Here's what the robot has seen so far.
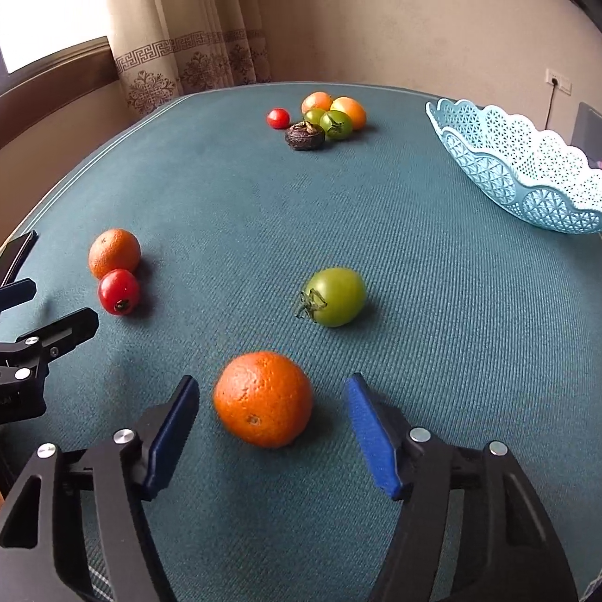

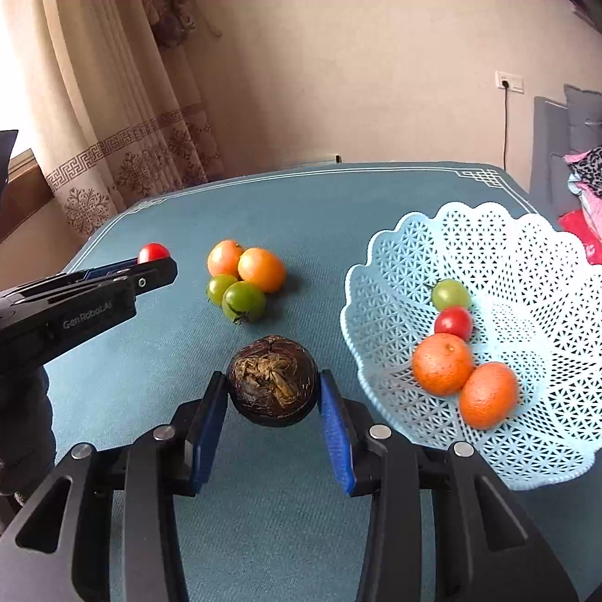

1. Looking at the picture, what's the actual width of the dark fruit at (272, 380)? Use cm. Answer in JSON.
{"result_cm": 3.7}
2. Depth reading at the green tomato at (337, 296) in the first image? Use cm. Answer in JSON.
{"result_cm": 12.4}
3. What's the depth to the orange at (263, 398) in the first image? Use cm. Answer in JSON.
{"result_cm": 9.5}
